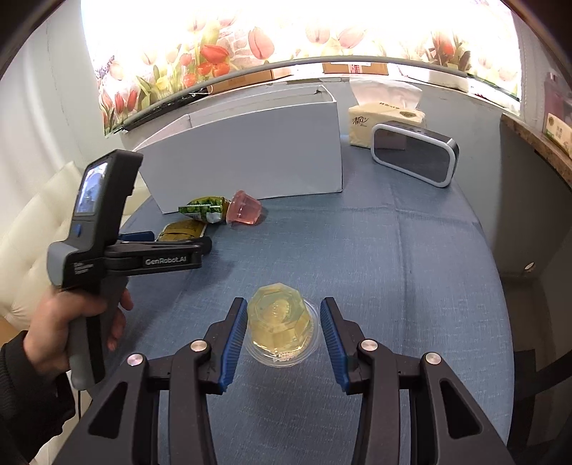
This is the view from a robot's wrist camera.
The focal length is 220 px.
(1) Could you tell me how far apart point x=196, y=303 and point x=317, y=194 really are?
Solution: The distance from point x=196, y=303 to point x=317, y=194 is 7.8 inches.
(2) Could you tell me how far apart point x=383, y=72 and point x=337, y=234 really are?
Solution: The distance from point x=383, y=72 to point x=337, y=234 is 25.1 inches.
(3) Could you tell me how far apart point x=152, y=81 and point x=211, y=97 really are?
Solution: The distance from point x=152, y=81 to point x=211, y=97 is 8.8 inches.
